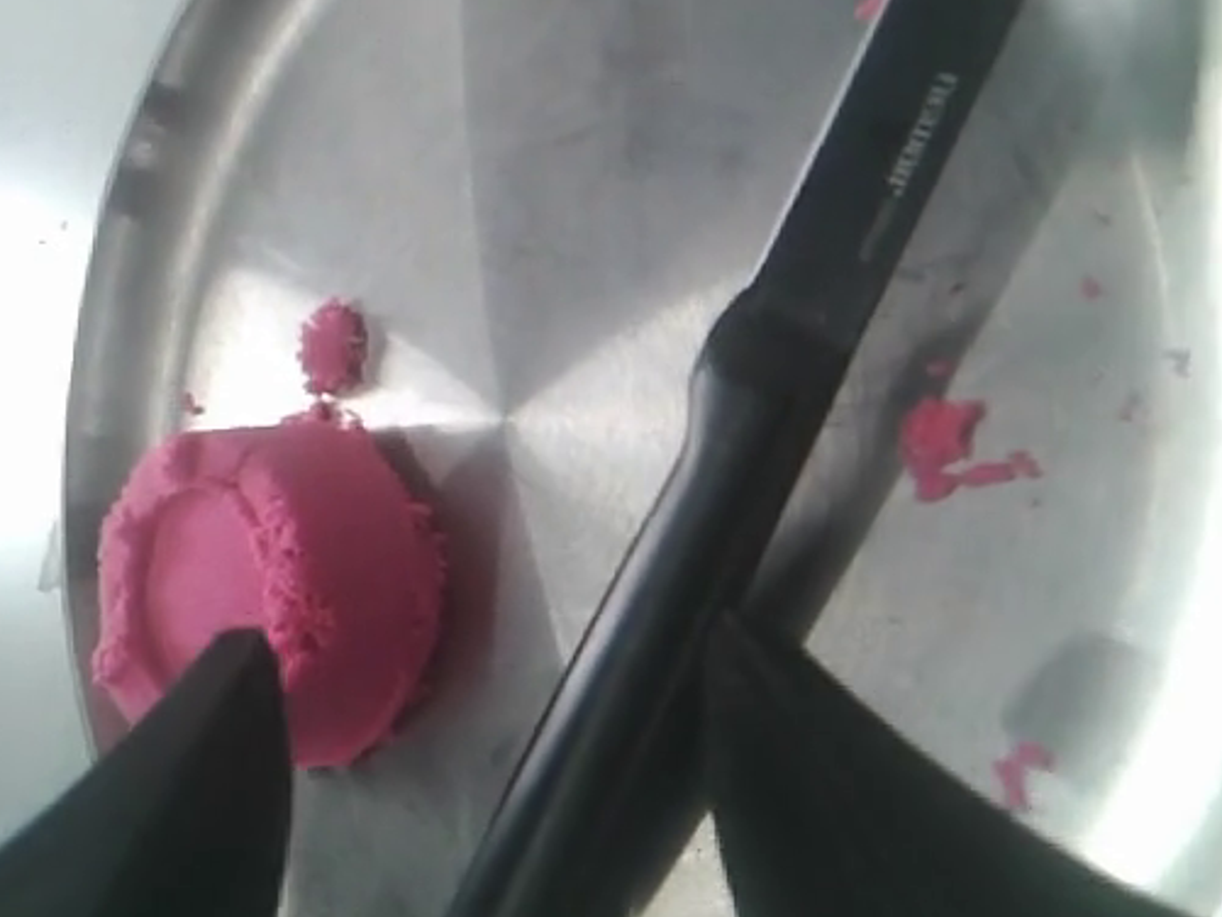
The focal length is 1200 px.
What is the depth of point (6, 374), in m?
0.372
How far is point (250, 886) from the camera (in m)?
0.113
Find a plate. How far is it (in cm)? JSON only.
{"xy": [586, 184], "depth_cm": 22.0}
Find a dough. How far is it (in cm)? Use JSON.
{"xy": [257, 584], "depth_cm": 21.5}
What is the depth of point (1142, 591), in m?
0.150
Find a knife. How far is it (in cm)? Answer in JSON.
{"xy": [757, 401], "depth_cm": 16.9}
